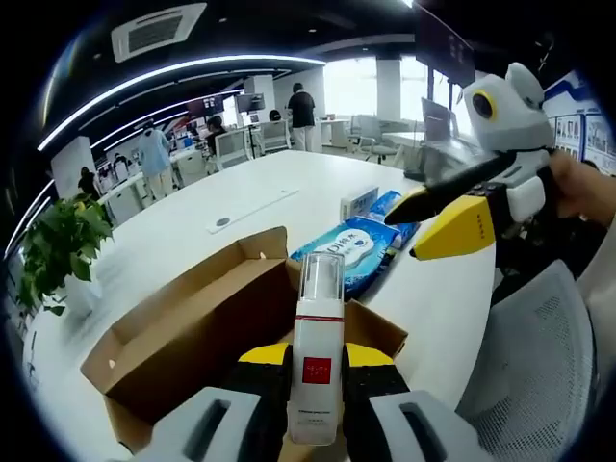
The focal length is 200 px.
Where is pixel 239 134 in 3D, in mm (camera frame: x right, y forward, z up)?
(-989, 2115, 1482)

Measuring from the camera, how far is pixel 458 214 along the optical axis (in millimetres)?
79

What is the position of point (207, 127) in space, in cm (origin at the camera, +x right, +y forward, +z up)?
(-149.5, 207.7, 168.7)

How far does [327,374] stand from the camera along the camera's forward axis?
9.2 centimetres

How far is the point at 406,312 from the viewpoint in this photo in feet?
0.854

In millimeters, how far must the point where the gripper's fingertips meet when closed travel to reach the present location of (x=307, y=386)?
40

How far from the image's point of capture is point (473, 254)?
0.338 metres

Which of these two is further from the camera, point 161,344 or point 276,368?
point 161,344

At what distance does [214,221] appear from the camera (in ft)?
1.641

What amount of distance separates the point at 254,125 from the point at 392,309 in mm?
3483

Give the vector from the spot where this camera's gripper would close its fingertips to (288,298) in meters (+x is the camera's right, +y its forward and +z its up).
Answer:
(-0.034, 0.121, -0.008)

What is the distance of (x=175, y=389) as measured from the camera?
5.95 inches

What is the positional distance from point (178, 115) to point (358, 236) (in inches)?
268.03

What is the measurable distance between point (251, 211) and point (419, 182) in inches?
23.06

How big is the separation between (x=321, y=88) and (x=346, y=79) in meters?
0.722

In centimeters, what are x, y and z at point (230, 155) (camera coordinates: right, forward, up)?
(-110.2, 219.5, 121.9)

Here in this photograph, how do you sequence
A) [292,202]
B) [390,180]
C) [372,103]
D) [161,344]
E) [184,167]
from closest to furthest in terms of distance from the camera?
1. [161,344]
2. [292,202]
3. [390,180]
4. [184,167]
5. [372,103]

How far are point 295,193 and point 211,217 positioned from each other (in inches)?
10.15

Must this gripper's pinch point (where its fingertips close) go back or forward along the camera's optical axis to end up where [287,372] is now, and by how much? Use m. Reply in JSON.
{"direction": "back", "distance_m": 0.040}

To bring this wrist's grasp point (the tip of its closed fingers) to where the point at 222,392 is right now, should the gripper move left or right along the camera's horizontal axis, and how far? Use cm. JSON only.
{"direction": "left", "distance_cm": 3.2}

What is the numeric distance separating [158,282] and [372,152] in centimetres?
292.7

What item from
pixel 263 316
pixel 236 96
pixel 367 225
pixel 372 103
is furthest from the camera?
pixel 372 103

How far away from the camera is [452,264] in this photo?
32.3 centimetres

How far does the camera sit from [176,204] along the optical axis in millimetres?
651

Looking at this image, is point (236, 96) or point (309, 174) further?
point (236, 96)

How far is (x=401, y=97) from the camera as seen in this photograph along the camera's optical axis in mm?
3144

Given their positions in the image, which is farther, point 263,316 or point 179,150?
point 179,150
